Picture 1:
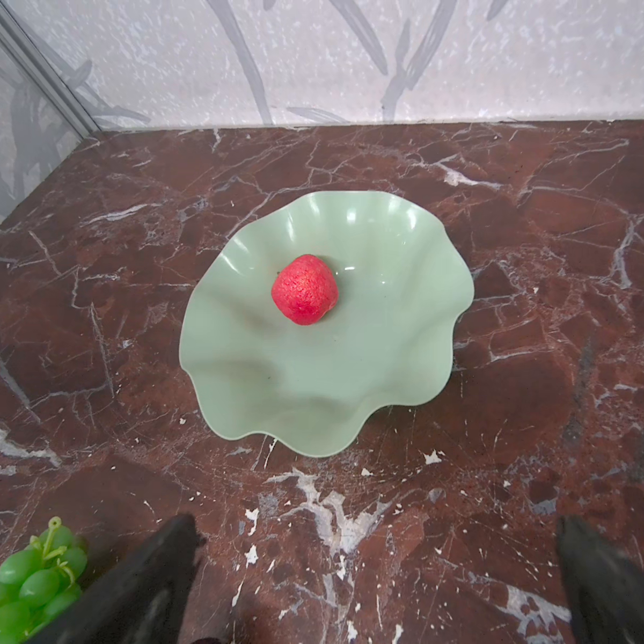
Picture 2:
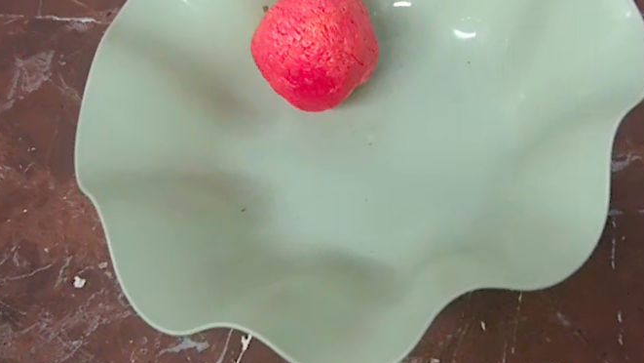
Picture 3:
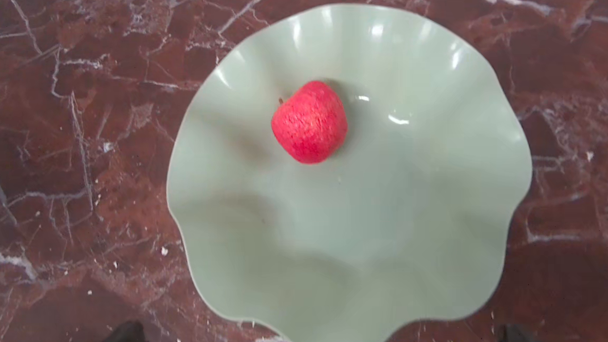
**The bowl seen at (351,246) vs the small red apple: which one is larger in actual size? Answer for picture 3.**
the bowl

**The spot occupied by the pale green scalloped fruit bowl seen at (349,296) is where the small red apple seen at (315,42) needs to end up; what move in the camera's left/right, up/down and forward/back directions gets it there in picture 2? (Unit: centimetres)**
1.8 cm to the right, 9.5 cm down, 3.4 cm back

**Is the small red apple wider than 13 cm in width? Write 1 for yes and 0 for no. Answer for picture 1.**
0

